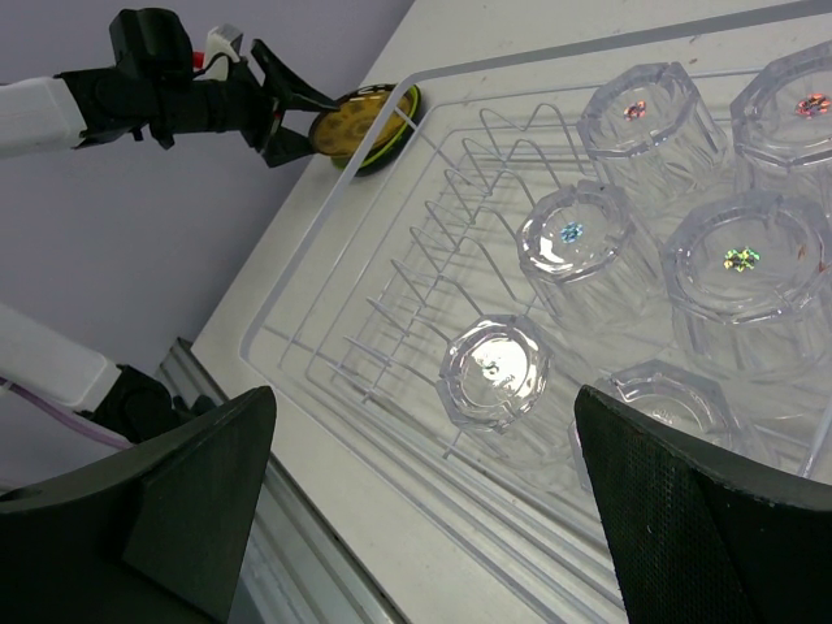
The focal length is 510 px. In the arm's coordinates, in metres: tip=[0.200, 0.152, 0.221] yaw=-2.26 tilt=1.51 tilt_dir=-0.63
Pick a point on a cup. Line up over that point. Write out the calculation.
Cup: pixel (493, 371)
Where the gripper would land: (656, 519)
Gap right in the image ≈ -0.033 m
Gap up in the image ≈ 0.057 m
Image right, in the arm's axes = (cos(yaw), sin(yaw)) = (cos(-2.26), sin(-2.26)) = (-0.636, -0.772)
Image up, in the arm's axes = (-sin(yaw), cos(yaw)) = (0.772, -0.636)
Move = gap right × image right + gap up × image up = -0.033 × (-0.636, -0.772) + 0.057 × (0.772, -0.636) = (0.065, -0.011) m
New position = tip + move = (0.200, 0.152) + (0.065, -0.011) = (0.265, 0.141) m
Distance to move = √(0.065² + (-0.011)²) = 0.066 m
Lined up already (within 0.02 m)? 0.066 ≥ 0.02, so no
